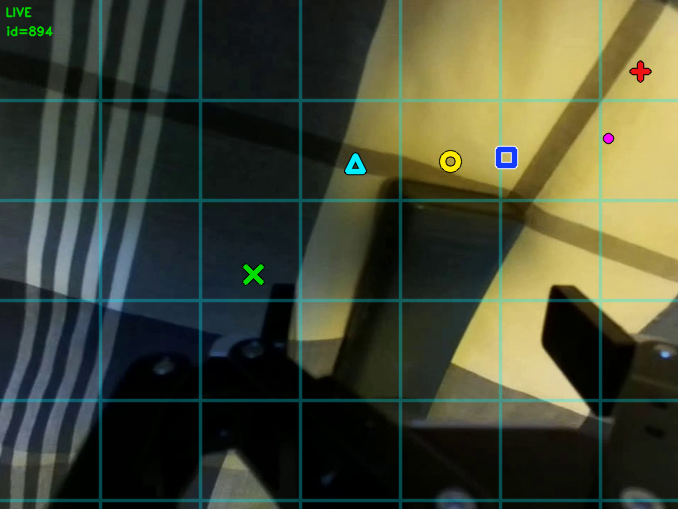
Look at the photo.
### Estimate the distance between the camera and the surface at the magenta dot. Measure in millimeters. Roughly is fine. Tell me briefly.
Somewhere near 188mm.

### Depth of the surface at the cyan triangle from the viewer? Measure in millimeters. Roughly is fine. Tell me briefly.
Around 183mm.

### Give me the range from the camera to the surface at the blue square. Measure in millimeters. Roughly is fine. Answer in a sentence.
That's 189mm.

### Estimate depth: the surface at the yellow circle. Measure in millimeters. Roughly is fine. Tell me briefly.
187mm or so.

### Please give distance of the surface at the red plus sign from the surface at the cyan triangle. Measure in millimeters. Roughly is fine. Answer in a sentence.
I'd say 100mm.

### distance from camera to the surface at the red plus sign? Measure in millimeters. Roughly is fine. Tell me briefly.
Estimated at 178mm.

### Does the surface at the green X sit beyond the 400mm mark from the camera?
No.

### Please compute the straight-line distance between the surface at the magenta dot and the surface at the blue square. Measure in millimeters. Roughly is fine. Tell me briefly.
36mm

